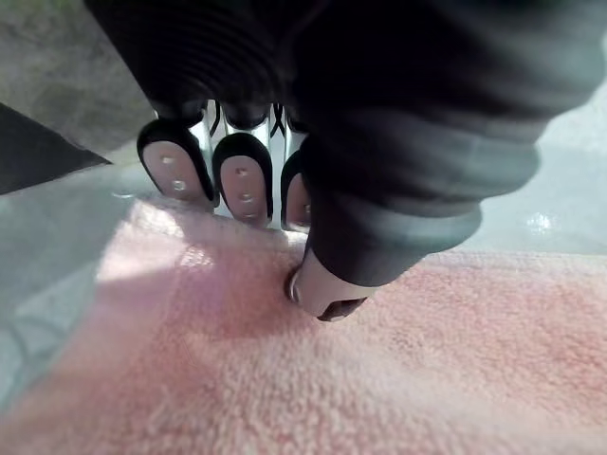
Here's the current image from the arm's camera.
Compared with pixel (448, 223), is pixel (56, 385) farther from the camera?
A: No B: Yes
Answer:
B
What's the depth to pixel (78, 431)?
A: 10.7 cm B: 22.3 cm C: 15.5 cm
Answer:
A
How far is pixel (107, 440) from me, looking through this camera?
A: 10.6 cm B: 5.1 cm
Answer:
A
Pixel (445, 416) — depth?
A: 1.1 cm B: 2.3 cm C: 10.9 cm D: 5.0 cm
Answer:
C
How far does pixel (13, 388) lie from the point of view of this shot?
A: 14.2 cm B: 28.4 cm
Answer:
A
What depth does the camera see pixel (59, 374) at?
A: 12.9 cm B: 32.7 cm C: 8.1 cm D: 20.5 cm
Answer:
A
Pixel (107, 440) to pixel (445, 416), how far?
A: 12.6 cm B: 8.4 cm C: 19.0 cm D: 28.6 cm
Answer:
A
